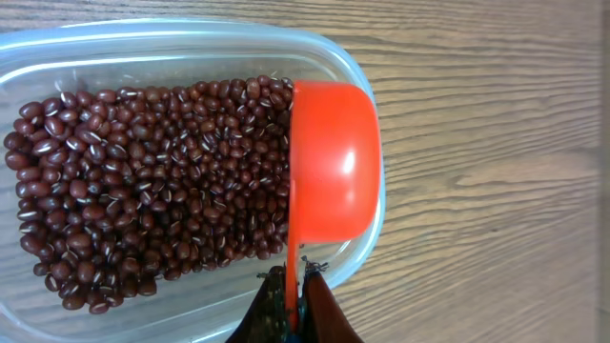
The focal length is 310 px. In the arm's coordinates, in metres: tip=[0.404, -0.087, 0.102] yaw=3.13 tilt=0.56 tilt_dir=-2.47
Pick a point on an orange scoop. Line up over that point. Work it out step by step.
Orange scoop: at (339, 158)
Where the gripper would land: (241, 226)
Gap right in the image ≈ 0.012 m
Gap up in the image ≈ 0.038 m
Image right, in the arm's axes = (cos(yaw), sin(yaw)) = (cos(3.13), sin(3.13)) = (-1.000, 0.012)
Image up, in the arm's axes = (-sin(yaw), cos(yaw)) = (-0.012, -1.000)
Move = gap right × image right + gap up × image up = 0.012 × (-1.000, 0.012) + 0.038 × (-0.012, -1.000) = (-0.012, -0.038) m
Goal = tip + move = (0.404, -0.087) + (-0.012, -0.038) = (0.392, -0.125) m
Distance to move = √((-0.012)² + (-0.038)²) = 0.040 m
Already lined up (within 0.02 m)? 0.040 ≥ 0.02, so no
